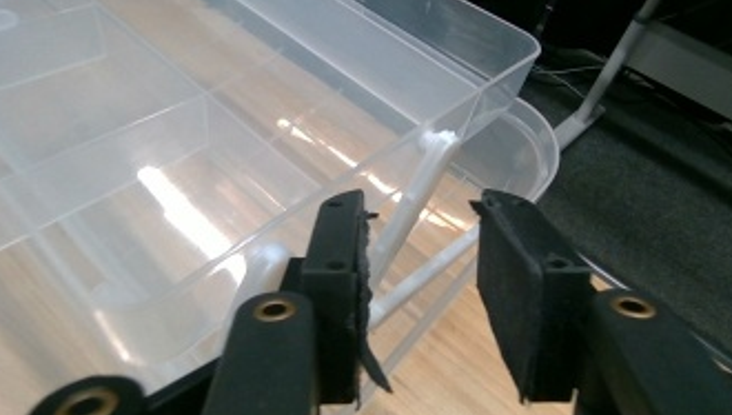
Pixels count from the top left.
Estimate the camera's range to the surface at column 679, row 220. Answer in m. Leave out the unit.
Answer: 1.340
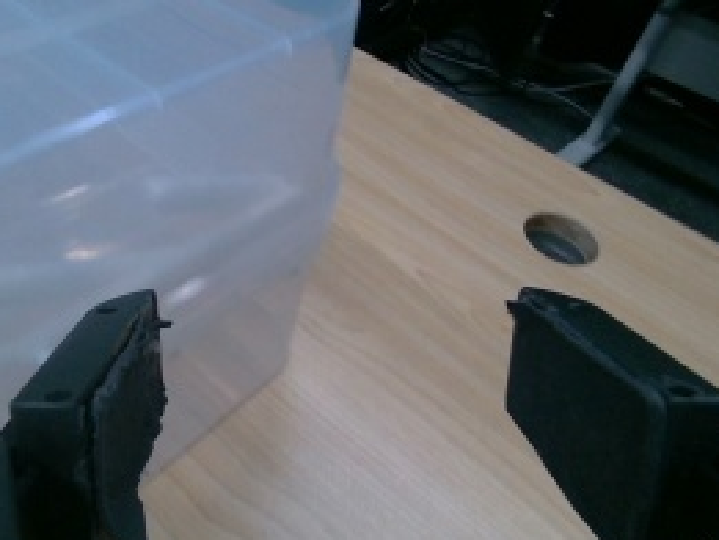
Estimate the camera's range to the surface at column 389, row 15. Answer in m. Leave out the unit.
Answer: 1.736
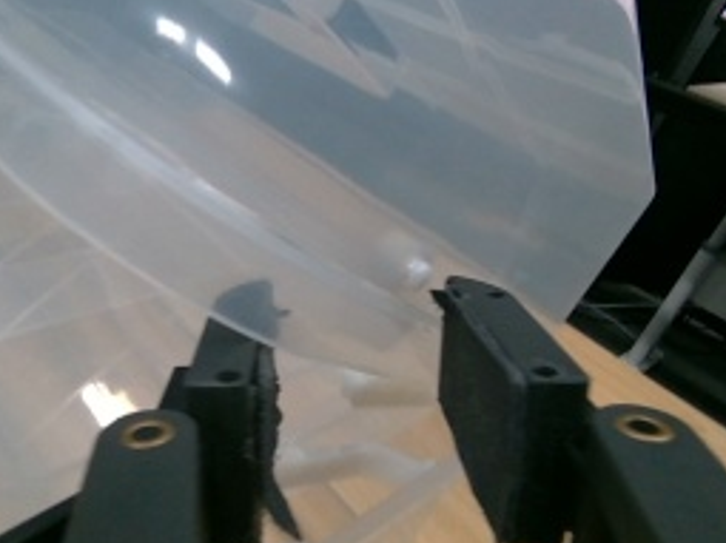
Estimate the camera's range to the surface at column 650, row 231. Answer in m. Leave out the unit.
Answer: 1.941
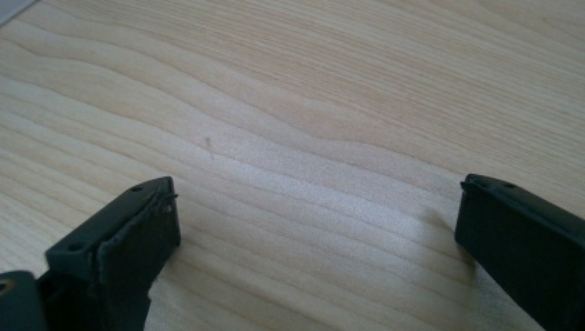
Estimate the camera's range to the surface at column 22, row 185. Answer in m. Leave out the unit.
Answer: 0.107
